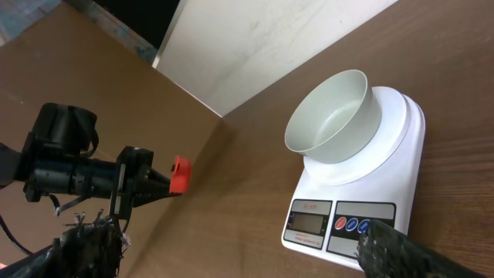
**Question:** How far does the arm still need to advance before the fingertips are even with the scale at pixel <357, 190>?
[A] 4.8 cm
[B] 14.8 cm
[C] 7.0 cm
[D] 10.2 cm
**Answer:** B

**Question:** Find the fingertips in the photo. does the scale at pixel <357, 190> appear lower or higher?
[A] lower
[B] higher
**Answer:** B

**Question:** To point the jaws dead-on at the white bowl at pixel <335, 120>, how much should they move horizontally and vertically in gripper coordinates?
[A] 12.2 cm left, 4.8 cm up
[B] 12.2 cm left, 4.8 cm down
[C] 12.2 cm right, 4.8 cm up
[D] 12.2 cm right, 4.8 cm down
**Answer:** D

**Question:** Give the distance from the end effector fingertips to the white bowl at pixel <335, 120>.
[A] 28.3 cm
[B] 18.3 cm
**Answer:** A

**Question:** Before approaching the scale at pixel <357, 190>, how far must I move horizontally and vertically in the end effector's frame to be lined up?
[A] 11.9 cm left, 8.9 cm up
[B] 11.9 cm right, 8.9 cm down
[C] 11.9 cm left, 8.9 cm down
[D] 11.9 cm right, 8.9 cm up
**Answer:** B

